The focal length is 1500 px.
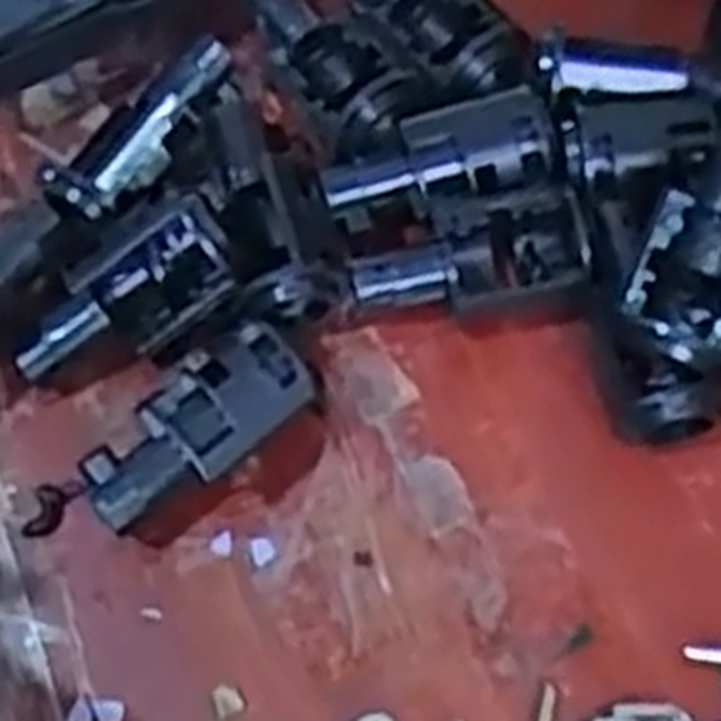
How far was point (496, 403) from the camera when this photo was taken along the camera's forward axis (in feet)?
1.09

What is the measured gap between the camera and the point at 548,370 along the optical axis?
336 millimetres

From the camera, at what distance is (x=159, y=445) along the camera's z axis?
12.09 inches

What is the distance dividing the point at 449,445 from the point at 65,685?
0.313ft

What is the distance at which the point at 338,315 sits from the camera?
33.7cm

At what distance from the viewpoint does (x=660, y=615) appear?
0.31 meters

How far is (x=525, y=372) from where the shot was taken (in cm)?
33.6

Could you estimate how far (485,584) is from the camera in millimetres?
316

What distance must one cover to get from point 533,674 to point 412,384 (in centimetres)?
6.9

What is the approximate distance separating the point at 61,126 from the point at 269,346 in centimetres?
8.9

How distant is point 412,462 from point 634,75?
101 mm

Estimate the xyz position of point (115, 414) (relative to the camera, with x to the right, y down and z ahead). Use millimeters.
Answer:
(-55, 12, 334)

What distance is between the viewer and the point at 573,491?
32.3cm

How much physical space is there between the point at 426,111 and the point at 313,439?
0.08m

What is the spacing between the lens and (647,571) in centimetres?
31.5

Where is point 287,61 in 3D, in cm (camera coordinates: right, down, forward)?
(-1.7, -7.0, 35.1)

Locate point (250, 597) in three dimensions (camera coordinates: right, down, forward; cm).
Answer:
(-2.3, 5.0, 31.5)

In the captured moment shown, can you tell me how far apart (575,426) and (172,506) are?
8.9 cm
